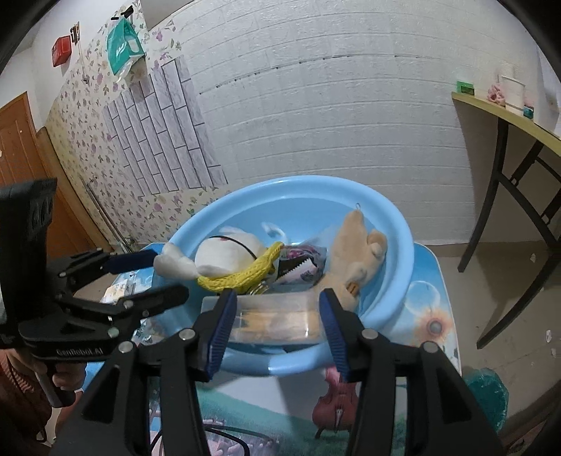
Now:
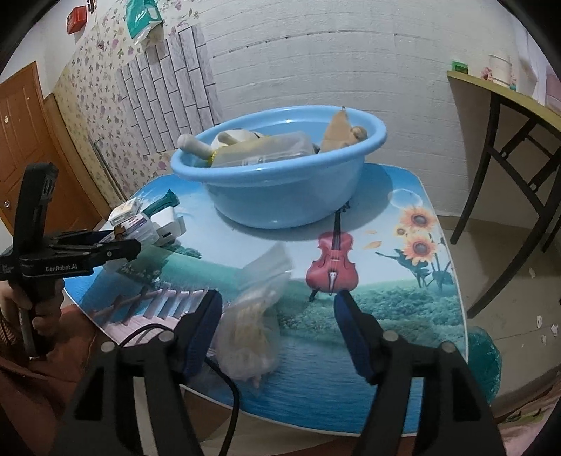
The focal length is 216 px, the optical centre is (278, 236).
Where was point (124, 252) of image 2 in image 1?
moved
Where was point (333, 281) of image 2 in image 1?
[339, 420]
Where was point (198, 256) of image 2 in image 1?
hidden
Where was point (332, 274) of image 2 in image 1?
[338, 411]
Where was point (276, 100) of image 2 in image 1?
[270, 139]
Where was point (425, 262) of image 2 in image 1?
hidden
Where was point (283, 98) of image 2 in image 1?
[278, 136]
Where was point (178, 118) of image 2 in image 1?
[170, 160]
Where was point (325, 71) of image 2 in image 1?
[322, 104]
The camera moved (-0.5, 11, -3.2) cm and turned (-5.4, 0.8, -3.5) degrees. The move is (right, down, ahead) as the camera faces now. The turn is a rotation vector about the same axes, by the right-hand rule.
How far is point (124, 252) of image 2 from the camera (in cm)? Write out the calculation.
In image 1: it moved, so can't triangulate
Depth by eye ≈ 17.9 cm
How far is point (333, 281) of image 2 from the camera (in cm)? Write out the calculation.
In image 1: (339, 420)
Lens distortion: too large to triangulate
Depth by eye ≈ 17.7 cm
